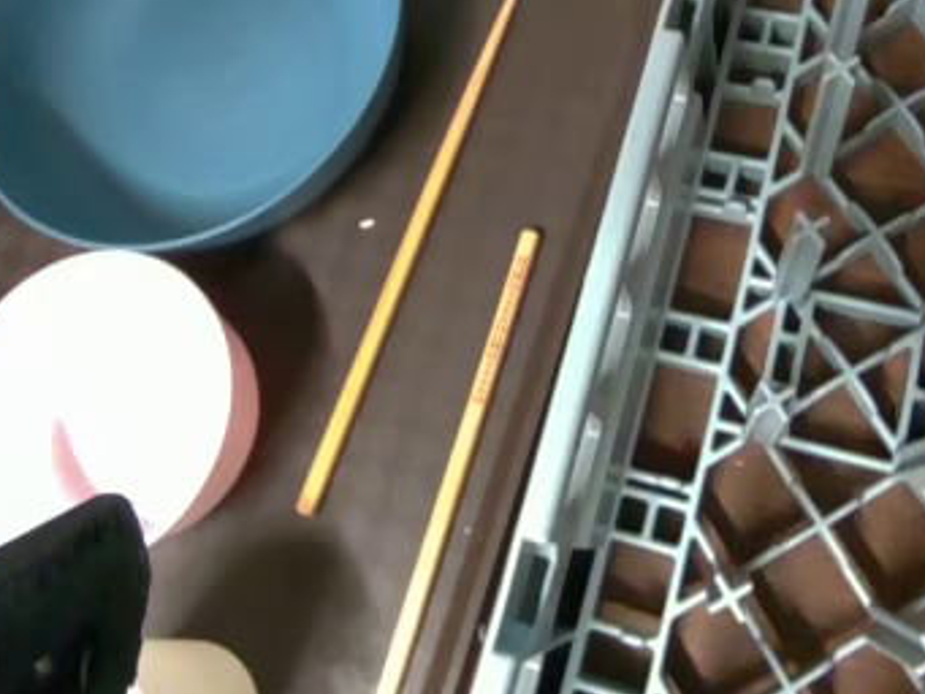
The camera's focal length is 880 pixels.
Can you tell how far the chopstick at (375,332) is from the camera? 362 millimetres
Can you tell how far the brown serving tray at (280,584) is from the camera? 339 millimetres
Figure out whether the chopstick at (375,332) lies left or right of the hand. Left
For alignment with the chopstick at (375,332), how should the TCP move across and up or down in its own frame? Left: 79 millimetres, down: 111 millimetres
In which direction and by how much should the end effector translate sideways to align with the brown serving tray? Left: 111 millimetres
